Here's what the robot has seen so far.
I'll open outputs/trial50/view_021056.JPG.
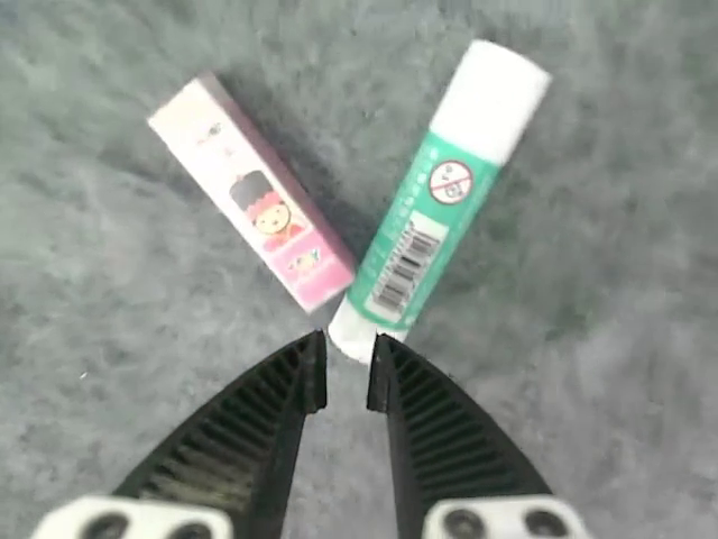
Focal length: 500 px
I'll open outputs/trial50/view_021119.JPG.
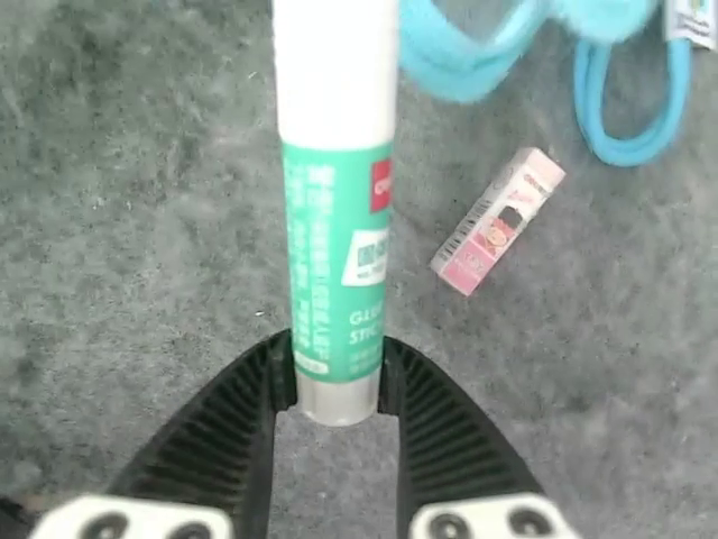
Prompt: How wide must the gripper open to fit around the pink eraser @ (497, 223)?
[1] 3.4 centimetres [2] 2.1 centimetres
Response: [2] 2.1 centimetres

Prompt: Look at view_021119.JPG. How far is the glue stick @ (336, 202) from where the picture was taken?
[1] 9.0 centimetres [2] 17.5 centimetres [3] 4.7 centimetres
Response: [1] 9.0 centimetres

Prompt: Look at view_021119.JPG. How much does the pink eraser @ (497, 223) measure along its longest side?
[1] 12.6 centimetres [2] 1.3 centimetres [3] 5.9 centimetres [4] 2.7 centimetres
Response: [3] 5.9 centimetres

